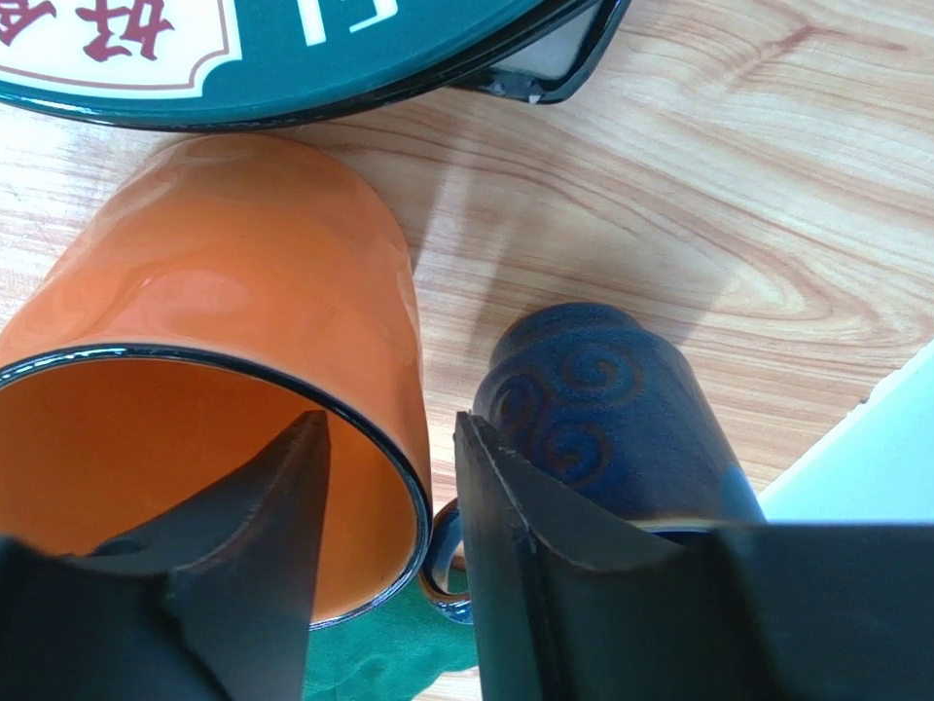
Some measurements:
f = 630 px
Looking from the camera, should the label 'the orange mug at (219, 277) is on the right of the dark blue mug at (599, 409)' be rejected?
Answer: Yes
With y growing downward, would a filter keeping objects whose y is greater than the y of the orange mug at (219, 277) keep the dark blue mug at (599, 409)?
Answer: Yes
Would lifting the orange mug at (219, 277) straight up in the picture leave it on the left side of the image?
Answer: Yes
